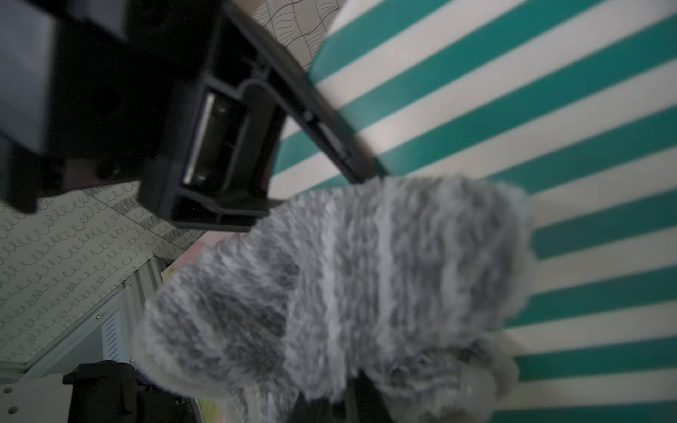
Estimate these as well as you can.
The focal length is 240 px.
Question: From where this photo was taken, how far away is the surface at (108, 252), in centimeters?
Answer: about 46.8cm

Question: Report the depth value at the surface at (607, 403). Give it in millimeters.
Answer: about 83mm

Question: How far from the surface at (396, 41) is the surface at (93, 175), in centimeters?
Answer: about 9.5cm

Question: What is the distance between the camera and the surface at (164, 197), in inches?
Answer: about 3.0in

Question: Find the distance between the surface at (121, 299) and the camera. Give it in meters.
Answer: about 0.484m

